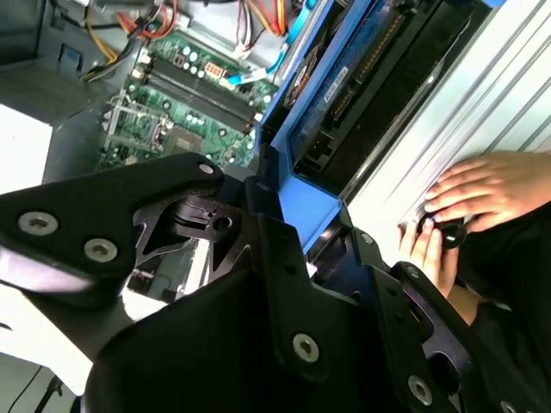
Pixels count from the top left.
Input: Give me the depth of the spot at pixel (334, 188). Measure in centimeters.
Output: Roughly 13.9 centimeters.
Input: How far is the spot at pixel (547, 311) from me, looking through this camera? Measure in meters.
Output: Depth: 0.548 meters.
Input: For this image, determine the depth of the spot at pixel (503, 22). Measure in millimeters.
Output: About 393 millimeters from the camera.
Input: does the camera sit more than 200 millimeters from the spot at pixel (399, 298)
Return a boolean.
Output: False
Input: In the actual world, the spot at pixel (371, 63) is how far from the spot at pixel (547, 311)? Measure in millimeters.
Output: roughly 633 millimeters
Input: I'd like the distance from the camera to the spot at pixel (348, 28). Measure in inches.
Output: Looks like 5.5 inches.
